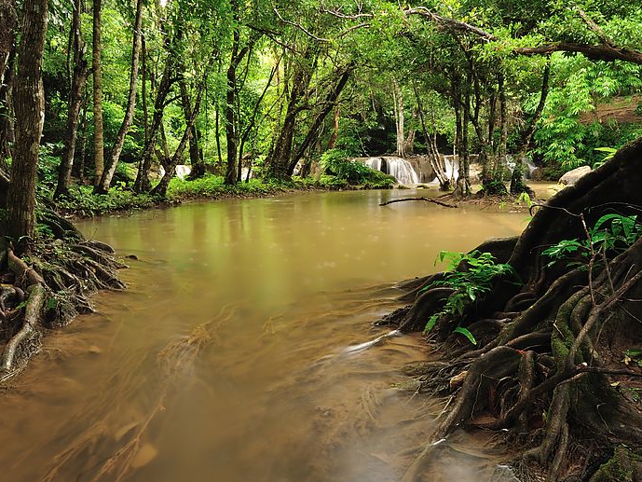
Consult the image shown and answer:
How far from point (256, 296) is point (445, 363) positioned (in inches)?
112

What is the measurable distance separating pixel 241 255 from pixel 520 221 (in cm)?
852

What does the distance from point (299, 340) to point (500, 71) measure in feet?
44.1

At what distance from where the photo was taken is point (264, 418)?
2686mm

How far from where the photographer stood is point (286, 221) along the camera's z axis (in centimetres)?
1238

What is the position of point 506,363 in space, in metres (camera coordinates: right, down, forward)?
(1.28, 0.85, 2.81)

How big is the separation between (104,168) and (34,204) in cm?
1161

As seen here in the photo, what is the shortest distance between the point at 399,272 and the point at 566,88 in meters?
18.8

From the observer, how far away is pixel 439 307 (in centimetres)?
431

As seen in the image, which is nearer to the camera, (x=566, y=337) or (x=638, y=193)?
(x=566, y=337)

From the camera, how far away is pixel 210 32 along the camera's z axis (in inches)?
450

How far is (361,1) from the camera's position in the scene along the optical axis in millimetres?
12918

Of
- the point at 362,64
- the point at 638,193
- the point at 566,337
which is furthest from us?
the point at 362,64

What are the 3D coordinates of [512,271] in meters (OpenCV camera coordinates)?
(1.82, 0.30, 3.93)

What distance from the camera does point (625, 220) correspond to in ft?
10.3

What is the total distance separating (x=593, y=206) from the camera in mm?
3683

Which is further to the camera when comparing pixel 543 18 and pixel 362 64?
pixel 362 64

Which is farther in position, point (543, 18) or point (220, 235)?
point (543, 18)

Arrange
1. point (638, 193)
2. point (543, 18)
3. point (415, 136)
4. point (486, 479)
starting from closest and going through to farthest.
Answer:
point (486, 479), point (638, 193), point (543, 18), point (415, 136)

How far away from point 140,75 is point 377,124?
20.2 metres

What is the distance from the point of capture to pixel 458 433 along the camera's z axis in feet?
8.19

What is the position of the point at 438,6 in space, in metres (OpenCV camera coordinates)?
(2.92, -5.87, 10.62)

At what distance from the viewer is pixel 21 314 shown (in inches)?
150
